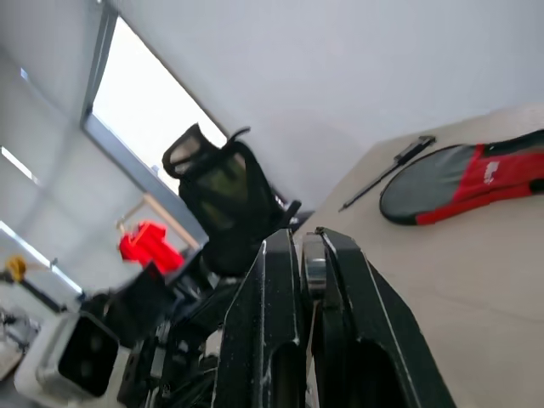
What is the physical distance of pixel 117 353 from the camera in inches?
8.14

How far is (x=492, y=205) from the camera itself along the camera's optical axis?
396 millimetres

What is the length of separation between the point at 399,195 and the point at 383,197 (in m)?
0.04

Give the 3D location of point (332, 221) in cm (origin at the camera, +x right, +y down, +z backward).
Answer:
(13.0, 3.3, -67.2)

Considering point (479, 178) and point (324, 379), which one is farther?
point (479, 178)

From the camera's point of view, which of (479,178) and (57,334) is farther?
(479,178)

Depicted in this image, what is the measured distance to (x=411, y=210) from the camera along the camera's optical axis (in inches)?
18.60

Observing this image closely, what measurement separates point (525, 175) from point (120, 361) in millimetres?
448

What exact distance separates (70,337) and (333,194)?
2.131 feet

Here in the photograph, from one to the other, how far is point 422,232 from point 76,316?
407mm

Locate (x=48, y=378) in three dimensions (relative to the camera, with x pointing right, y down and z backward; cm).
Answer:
(-11.4, 9.0, -17.3)

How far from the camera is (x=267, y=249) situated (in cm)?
8.1

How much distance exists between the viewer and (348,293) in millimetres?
66

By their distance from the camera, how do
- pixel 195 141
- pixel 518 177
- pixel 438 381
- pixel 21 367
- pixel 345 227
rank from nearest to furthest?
1. pixel 438 381
2. pixel 21 367
3. pixel 518 177
4. pixel 345 227
5. pixel 195 141

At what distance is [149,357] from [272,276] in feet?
0.57

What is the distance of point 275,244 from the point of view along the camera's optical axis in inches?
3.28

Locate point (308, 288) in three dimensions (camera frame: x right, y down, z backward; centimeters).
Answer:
(0.8, 1.7, -6.9)

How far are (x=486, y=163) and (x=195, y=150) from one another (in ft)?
3.00

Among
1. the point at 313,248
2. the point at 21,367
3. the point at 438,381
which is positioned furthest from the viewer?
the point at 21,367

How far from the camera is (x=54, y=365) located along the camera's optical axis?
0.576 ft

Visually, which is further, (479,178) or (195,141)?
(195,141)

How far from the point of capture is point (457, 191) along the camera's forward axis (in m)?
0.44

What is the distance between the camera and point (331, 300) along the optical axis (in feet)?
0.22
